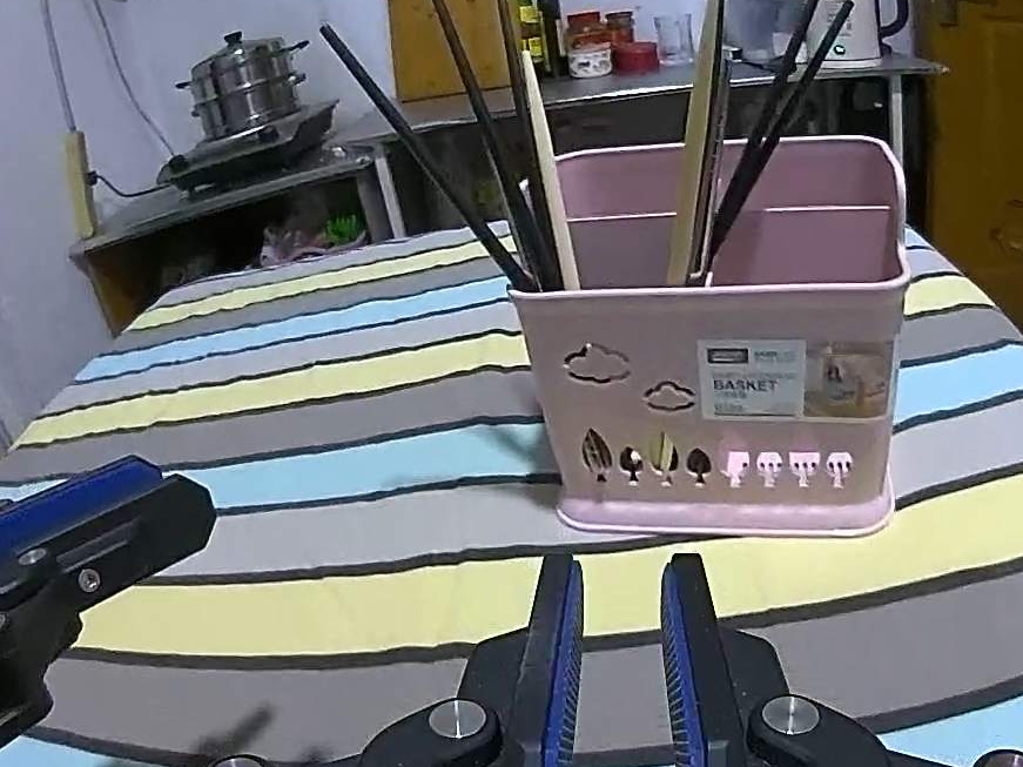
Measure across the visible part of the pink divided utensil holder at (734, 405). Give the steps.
Physical size: about 13.6 cm
Edges: (526, 341), (898, 334)
Size in pixels = sqrt((898 - 526)^2 + (341 - 334)^2) = 372 px
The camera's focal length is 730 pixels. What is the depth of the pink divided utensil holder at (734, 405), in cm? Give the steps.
Depth = focal length * physical size / size in pixels = 730 * 13.6 / 372 = 26.7 cm
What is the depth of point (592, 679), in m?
0.24
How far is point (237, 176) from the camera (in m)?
1.26
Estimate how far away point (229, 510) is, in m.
0.35
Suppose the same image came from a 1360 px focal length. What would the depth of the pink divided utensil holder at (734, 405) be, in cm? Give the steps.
Depth = focal length * physical size / size in pixels = 1360 * 13.6 / 372 = 49.7 cm
